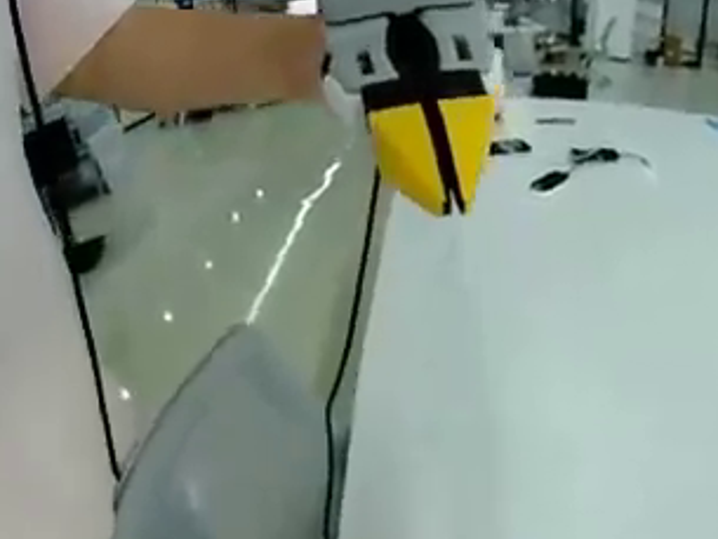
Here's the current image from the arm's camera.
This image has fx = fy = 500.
What's the depth to the white table near [709, 406]?
a) 10.6 cm
b) 21.6 cm
c) 44.0 cm
d) 89.5 cm
c)

Please compare the spot at [697, 12] and the spot at [554, 377] and say which is nearer to the camera.
a) the spot at [697, 12]
b) the spot at [554, 377]
b)

Is the spot at [203, 476] more remote from the camera than the spot at [660, 408]?
a) No
b) Yes
a)

Estimate the distance between the camera and the spot at [158, 323].
a) 168.3 cm
b) 248.6 cm
c) 367.2 cm
b)

Now find how far the white table near [709, 406] is from the spot at [554, 377].
a) 86.8 cm
b) 18.9 cm
c) 8.8 cm
d) 40.5 cm
b)

Which of these is closer to the viewer: the spot at [283, 156] or the spot at [389, 429]?
a) the spot at [283, 156]
b) the spot at [389, 429]
b)

